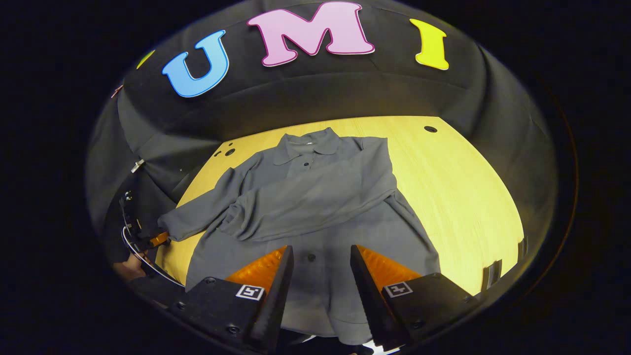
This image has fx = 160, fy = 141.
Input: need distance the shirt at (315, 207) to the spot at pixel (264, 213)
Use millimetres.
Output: My estimate is 114 millimetres.
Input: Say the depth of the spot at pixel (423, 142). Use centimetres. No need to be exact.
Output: The camera is 42 centimetres from the spot at pixel (423, 142).
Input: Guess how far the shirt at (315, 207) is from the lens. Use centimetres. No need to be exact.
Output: I'd say 32 centimetres.
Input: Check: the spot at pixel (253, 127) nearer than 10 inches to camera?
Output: no
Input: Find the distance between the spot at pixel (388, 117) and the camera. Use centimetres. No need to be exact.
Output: Around 57 centimetres.
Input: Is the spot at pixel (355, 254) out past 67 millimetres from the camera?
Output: yes
